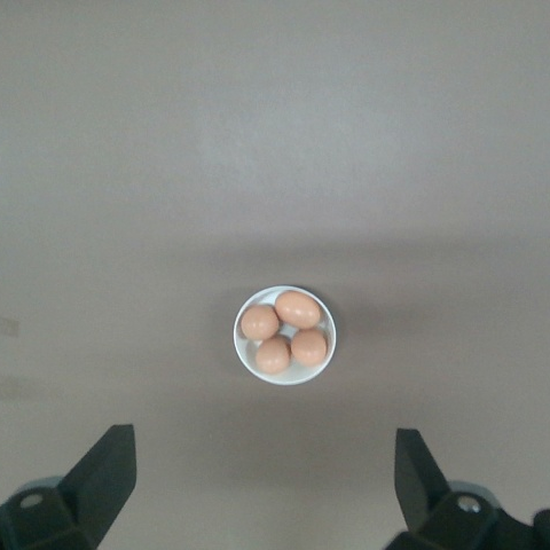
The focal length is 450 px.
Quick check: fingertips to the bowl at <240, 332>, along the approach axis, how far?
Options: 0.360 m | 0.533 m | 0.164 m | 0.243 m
0.360 m
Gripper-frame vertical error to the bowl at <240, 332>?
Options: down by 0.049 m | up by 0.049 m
down by 0.049 m
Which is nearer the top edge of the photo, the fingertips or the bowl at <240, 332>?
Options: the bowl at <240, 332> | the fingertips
the bowl at <240, 332>
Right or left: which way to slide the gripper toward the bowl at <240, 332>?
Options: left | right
left
